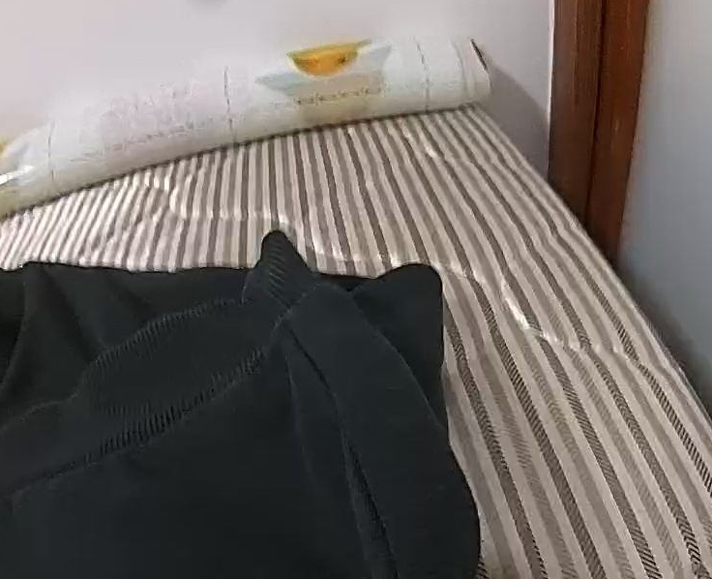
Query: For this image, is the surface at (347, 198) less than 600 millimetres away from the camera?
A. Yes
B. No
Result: A
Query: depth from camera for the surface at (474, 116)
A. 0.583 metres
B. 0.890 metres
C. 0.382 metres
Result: C
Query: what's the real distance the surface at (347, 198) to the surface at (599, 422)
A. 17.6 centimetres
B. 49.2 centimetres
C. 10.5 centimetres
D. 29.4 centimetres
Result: A
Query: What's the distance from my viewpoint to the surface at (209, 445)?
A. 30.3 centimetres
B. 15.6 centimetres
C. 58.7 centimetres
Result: B
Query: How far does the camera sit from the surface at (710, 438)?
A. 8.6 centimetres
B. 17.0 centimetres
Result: B
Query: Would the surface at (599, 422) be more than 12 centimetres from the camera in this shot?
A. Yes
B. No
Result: A
